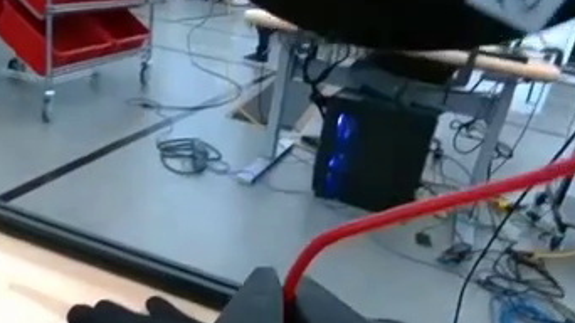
### Which is further into the scene, pixel column 93, row 222 or pixel column 189, row 275?
pixel column 93, row 222

### What's the range from the camera to pixel column 158, row 52, in m?
4.73 m

### Okay, pixel column 466, row 118 versus pixel column 78, row 195: which one's closer to the camera?
pixel column 78, row 195

### For this image, determine the depth of pixel column 491, row 217. Give it in m.
2.60 m

### Give the depth of pixel column 24, row 201 relative to the camera. Give it in m.
2.05 m

